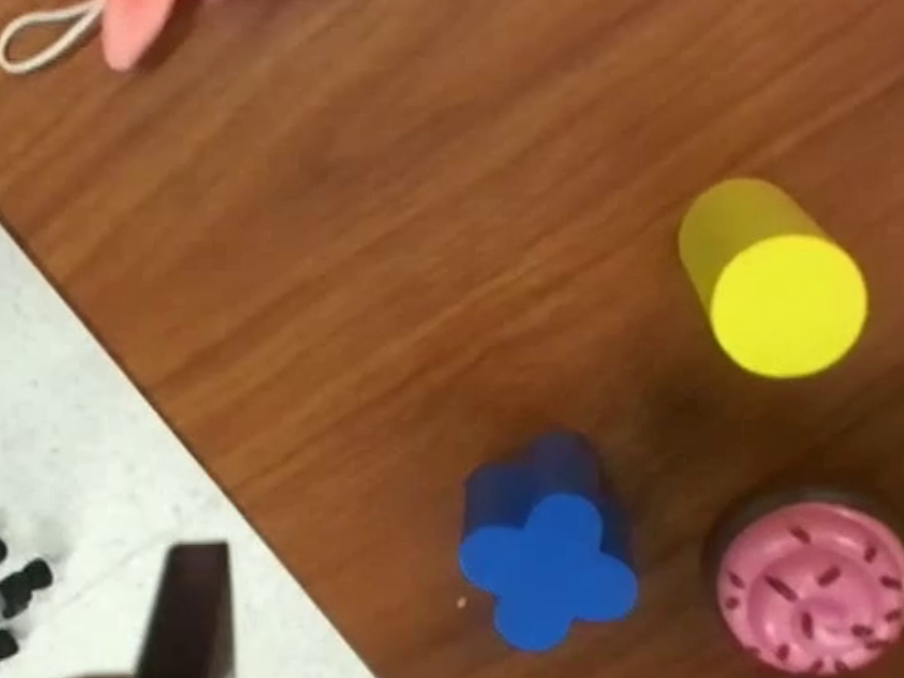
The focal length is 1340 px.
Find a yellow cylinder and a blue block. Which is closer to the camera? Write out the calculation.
Yellow cylinder: at (778, 284), depth ≈ 26.7 cm
Blue block: at (545, 527), depth ≈ 31.7 cm
Depths: 26.7 < 31.7
Closer to the camera: yellow cylinder
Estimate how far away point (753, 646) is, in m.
0.318
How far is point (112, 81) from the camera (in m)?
0.333
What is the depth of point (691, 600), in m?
0.364
